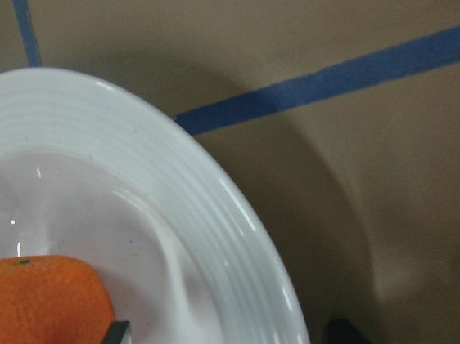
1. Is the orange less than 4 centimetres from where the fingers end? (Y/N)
N.
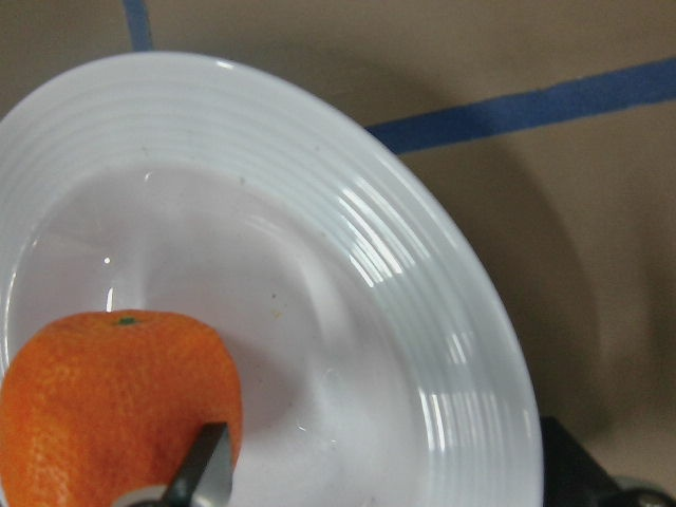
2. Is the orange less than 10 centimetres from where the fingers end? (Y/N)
Y.
